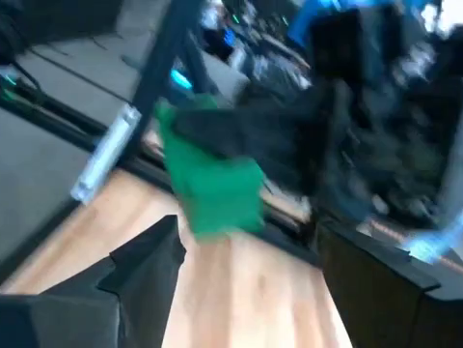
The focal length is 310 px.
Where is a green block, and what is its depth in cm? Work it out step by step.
Pixel: (209, 188)
Opposite edges: (170, 174), (249, 158)
Span in pixels = sqrt((249 - 170)**2 + (174 - 158)**2) = 81 px
Real span ~ 3.8 cm
Distance from the camera = focal length * real span / span in pixels = 310 * 3.8 / 81 = 14.5 cm
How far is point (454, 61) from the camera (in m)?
0.187
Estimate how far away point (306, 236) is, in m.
0.568
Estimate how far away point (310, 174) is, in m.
0.157
